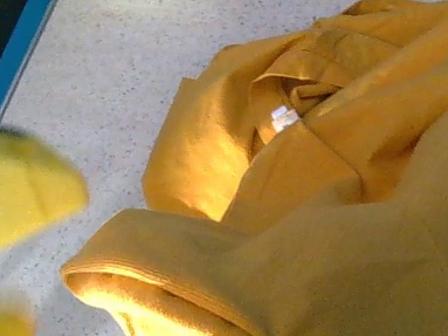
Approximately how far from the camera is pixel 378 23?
30.8cm

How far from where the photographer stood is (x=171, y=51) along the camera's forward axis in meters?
0.488

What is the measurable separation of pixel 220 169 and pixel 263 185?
3.61 inches

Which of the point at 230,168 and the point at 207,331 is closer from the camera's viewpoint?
the point at 207,331

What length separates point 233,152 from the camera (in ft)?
0.995

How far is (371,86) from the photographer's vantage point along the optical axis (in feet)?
0.817

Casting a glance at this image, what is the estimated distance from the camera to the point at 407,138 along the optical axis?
217mm

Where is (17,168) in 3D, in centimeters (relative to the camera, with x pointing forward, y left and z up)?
(18.2, 7.9, 0.0)

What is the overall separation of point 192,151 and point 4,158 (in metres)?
0.157

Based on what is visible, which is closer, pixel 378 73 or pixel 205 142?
pixel 378 73

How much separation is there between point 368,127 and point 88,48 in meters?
0.449

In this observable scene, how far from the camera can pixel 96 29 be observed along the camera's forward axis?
58.5 centimetres

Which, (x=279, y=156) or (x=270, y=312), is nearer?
(x=270, y=312)

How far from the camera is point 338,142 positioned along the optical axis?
0.228 meters

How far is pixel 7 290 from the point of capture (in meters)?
0.508

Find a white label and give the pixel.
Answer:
[283, 117]

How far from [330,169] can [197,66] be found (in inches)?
10.57

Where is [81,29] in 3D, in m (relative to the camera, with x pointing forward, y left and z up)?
(0.607, 0.181, 0.176)
